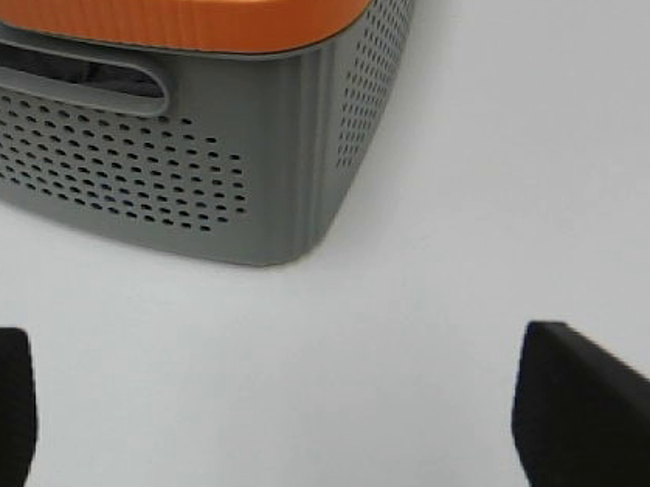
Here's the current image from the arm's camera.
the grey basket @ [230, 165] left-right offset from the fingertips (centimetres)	left: 1.6
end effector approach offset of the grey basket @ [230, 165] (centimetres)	23.1
